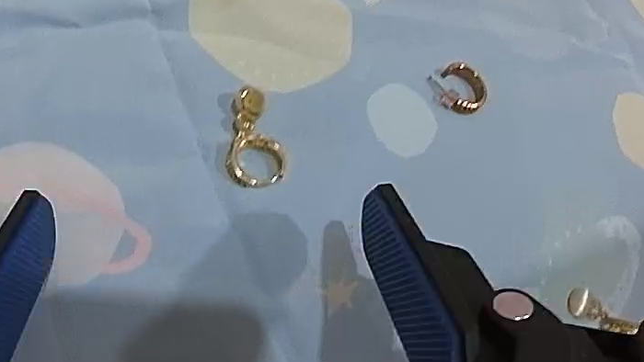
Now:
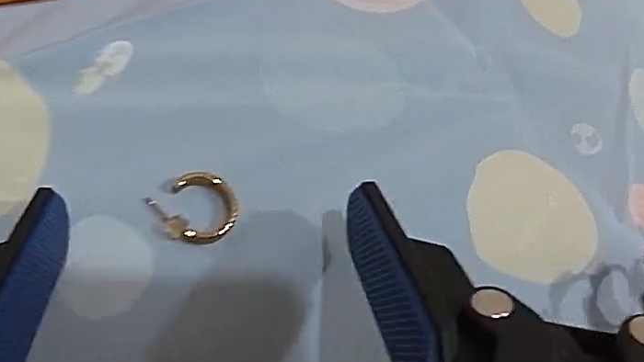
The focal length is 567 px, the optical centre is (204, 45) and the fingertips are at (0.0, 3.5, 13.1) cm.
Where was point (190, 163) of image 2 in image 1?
[450, 59]
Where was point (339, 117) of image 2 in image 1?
[531, 47]
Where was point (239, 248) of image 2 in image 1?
[488, 119]
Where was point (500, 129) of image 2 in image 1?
[626, 80]
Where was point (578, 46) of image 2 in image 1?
out of view
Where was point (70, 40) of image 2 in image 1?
out of view
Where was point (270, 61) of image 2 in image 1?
[484, 3]
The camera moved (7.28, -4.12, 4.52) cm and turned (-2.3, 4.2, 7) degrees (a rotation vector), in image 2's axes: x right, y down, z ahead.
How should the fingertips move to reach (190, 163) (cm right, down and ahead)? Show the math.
Same point in image 1: (450, 59)
Lens distortion: too large to triangulate
Estimated depth ≈ 14.1 cm
Right of the camera = (x - centre x) · depth / focal length = (190 - 204) · 14.1 / 567 = -0.3 cm
Down from the camera = (y - centre y) · depth / focal length = (163 - 45) · 14.1 / 567 = 2.9 cm
Offset = (right, down, depth) - fingertips = (-0.3, 2.9, 14.1) - (0.0, 3.5, 13.1) = (-0.3, -0.6, 1.0) cm
Would the fingertips close on that exact spot? maybe
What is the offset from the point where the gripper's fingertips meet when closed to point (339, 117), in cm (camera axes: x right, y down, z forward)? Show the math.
Same point in image 1: (531, 47)
Lens distortion: too large to triangulate
Estimated depth ≈ 15.6 cm
Right of the camera = (x - centre x) · depth / focal length = (339 - 204) · 15.6 / 567 = 3.7 cm
Down from the camera = (y - centre y) · depth / focal length = (117 - 45) · 15.6 / 567 = 2.0 cm
Offset = (right, down, depth) - fingertips = (3.7, 2.0, 15.6) - (0.0, 3.5, 13.1) = (3.7, -1.5, 2.5) cm
Would the fingertips close on that exact spot? no
